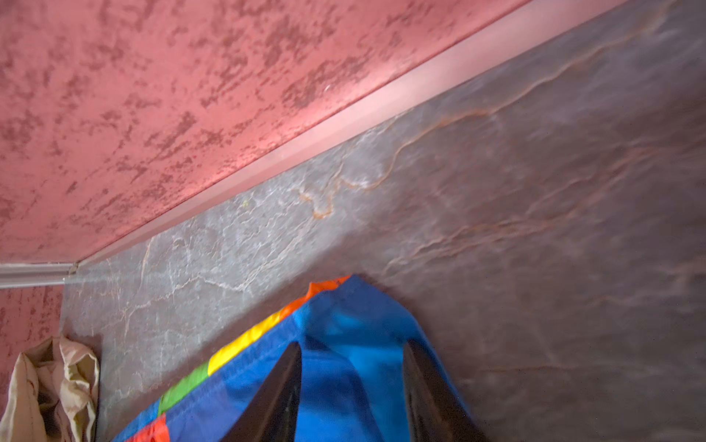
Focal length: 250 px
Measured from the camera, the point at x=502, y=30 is 0.093 m away.
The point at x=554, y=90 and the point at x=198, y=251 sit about 0.237 m from each other.
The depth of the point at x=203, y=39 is 0.095 m.
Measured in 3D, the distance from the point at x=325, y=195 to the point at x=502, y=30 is 0.098 m.
